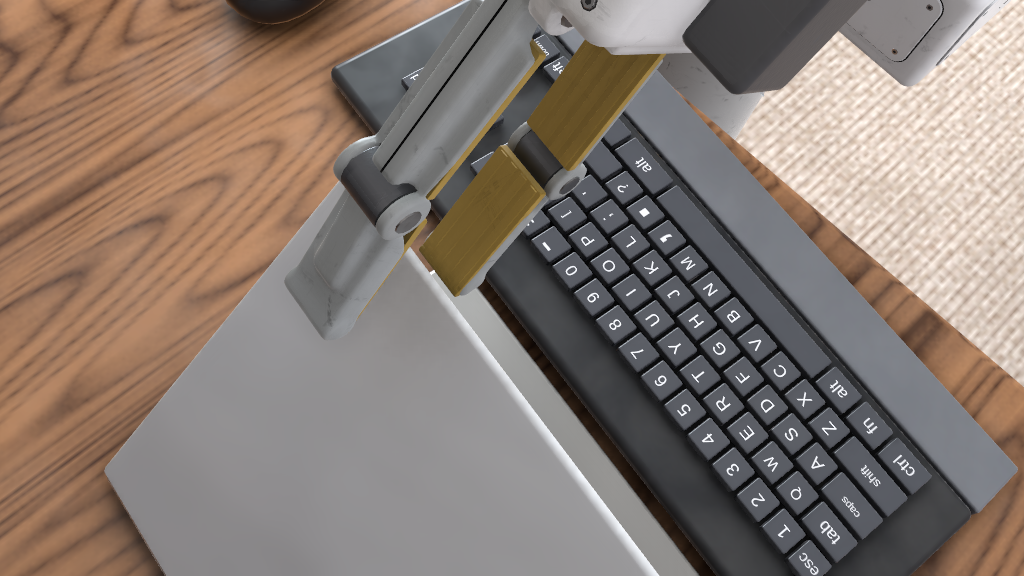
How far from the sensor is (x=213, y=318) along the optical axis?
48.0cm

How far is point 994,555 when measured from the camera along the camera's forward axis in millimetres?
479

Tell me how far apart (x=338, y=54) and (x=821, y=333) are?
1.067 feet

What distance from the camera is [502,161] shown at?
320 mm

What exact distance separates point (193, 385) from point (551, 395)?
177mm

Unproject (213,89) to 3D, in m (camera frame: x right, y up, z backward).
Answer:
(-0.174, 0.116, -0.535)

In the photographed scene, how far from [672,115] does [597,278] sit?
123mm

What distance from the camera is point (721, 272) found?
50.2 centimetres

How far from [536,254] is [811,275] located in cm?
15.8

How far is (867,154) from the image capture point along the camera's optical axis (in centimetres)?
151.3

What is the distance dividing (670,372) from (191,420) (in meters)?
0.235

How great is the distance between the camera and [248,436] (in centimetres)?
38.0

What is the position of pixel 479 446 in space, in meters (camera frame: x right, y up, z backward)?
(-0.012, -0.056, -0.325)

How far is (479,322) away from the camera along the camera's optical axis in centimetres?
48.4

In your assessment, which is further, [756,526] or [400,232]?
[756,526]

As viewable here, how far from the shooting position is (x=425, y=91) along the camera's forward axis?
238 millimetres

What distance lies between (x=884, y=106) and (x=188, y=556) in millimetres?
1453

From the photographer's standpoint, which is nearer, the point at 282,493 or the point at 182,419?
the point at 282,493

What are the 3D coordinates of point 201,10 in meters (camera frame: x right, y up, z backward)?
(-0.188, 0.168, -0.555)

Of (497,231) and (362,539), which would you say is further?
(362,539)

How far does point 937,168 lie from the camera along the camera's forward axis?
1518 millimetres

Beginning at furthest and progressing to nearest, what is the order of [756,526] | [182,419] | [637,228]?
[637,228], [756,526], [182,419]

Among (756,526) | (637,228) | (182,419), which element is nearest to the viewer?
(182,419)
